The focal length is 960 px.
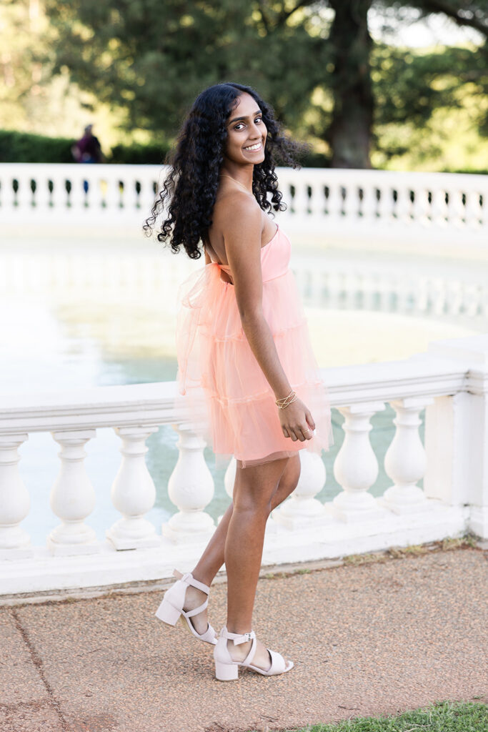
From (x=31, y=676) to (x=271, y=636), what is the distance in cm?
80

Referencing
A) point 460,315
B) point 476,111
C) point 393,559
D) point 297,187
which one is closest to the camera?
point 393,559

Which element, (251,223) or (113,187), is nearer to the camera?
(251,223)

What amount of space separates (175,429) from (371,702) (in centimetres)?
137

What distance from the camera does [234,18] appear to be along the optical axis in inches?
766

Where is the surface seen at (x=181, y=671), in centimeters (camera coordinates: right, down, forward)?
(-20, 95, 299)

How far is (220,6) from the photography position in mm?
19578

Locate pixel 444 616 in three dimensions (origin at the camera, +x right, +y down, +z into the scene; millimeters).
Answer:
(703, 876, 3371)

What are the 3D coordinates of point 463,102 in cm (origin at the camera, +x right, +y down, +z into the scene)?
(539, -647, 2367)

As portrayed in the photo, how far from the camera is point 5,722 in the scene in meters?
2.63

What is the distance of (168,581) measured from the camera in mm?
3662

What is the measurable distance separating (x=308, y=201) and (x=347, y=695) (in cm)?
1394

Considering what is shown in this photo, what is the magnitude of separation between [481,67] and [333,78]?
3.66 meters

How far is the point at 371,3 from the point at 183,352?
18463 millimetres

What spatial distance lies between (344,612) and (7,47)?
4029cm

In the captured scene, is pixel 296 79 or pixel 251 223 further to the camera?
pixel 296 79

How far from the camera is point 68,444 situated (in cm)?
353

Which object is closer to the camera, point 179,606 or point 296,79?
point 179,606

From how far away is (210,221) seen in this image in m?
2.76

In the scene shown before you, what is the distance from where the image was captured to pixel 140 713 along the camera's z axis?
2.72m

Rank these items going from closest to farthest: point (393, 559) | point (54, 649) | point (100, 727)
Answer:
point (100, 727) < point (54, 649) < point (393, 559)

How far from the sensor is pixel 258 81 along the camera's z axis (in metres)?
19.3

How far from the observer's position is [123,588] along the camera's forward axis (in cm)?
358
